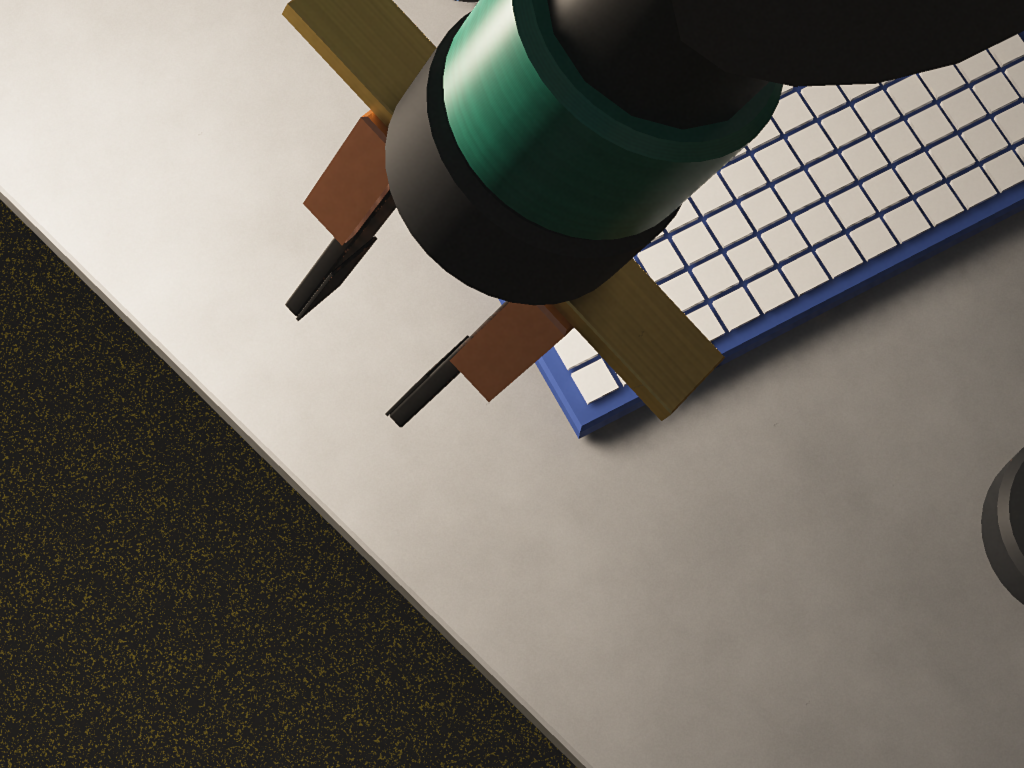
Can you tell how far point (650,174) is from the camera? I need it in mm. 354 millimetres
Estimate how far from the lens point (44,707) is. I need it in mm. 1667 millimetres
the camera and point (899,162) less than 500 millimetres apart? No
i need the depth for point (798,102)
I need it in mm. 855 millimetres
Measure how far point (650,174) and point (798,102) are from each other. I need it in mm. 522 millimetres
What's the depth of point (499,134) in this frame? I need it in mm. 362 millimetres
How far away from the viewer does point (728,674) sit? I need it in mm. 784 millimetres
